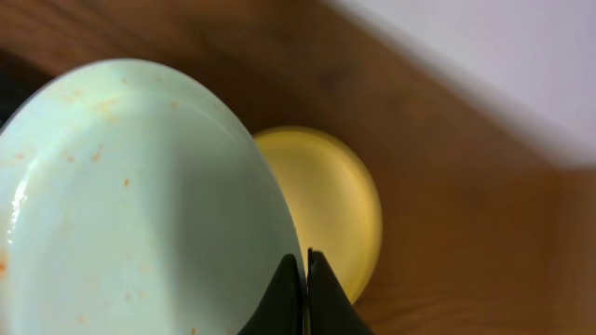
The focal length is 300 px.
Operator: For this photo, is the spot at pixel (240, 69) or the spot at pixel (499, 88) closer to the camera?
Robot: The spot at pixel (240, 69).
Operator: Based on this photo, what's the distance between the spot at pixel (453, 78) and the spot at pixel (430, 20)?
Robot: 4.3 in.
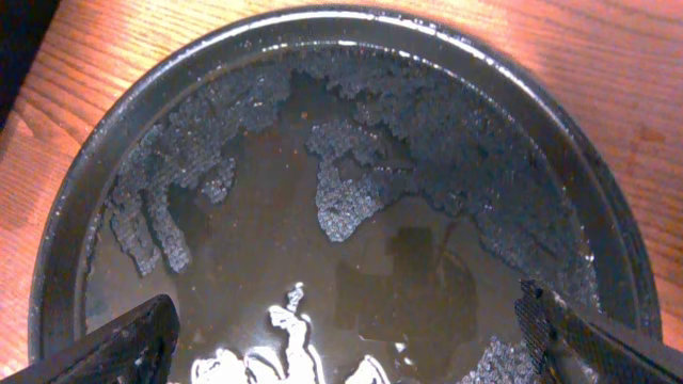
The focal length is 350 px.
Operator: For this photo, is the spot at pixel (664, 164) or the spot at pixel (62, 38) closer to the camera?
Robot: The spot at pixel (664, 164).
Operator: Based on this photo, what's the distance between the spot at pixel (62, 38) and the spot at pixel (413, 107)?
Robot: 11.7 in.
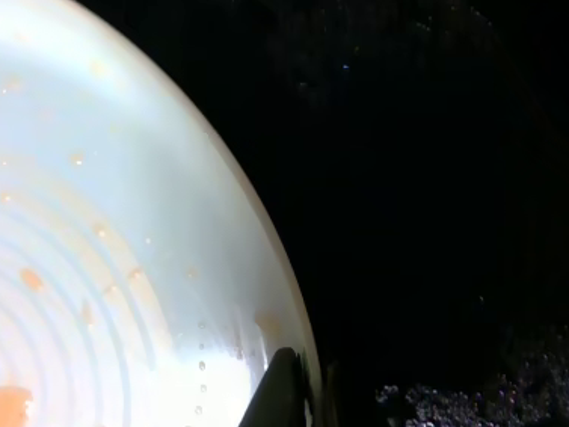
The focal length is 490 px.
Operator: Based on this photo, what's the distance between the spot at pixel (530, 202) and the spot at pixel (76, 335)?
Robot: 3.9 in.
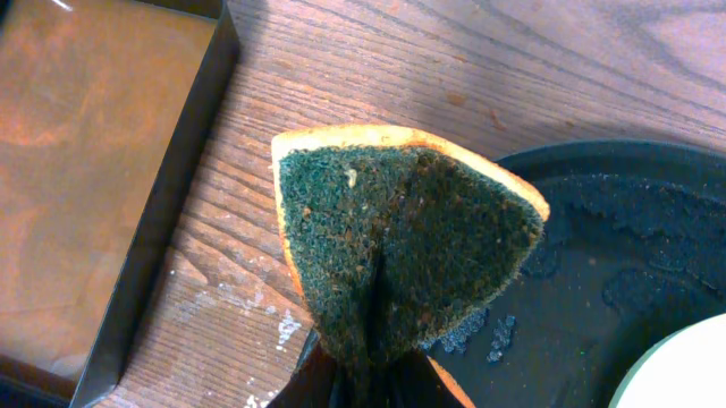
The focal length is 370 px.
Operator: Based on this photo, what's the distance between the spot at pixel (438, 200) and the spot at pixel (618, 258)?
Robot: 7.7 in.
